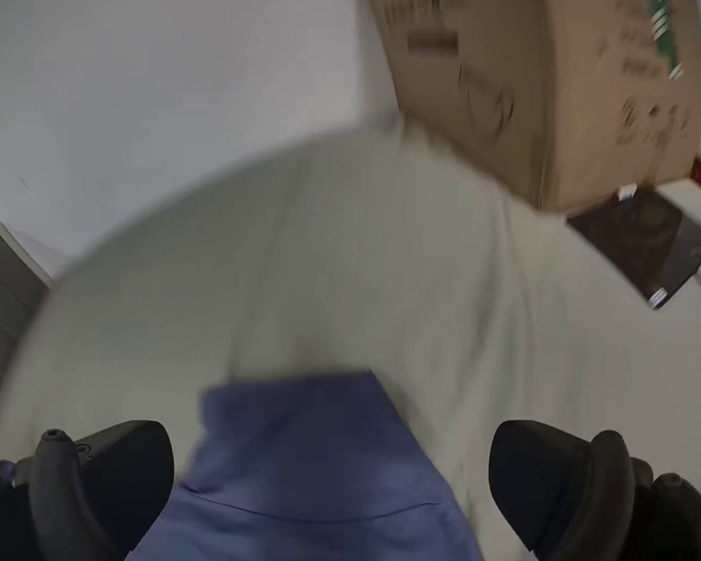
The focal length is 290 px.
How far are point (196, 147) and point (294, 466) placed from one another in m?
0.83

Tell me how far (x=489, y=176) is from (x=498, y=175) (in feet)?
0.05

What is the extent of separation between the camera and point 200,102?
61.0 cm

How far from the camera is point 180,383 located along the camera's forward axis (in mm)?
260

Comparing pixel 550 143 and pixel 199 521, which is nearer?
pixel 199 521

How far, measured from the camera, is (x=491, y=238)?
30.0 cm

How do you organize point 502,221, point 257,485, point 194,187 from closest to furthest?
point 257,485 < point 502,221 < point 194,187

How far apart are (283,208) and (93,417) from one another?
41.9 centimetres

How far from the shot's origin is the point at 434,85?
475 mm

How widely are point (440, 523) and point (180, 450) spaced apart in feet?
0.76

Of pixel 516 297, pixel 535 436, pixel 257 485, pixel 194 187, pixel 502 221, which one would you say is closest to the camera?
pixel 535 436

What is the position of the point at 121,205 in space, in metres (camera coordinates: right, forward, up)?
(-0.744, 0.730, 0.254)

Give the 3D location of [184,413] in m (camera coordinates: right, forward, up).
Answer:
(-0.163, 0.235, -0.132)

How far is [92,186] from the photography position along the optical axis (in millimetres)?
650

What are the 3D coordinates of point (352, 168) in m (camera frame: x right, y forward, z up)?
(0.006, 0.481, 0.195)

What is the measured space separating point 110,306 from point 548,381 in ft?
2.04

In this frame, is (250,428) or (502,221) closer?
(250,428)

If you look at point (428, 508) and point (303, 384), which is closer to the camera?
point (428, 508)

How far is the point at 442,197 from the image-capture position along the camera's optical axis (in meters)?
0.37

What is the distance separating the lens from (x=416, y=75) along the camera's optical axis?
524 millimetres

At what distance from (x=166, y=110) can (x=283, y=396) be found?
804mm

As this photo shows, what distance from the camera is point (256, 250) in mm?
381

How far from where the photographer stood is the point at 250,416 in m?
0.22
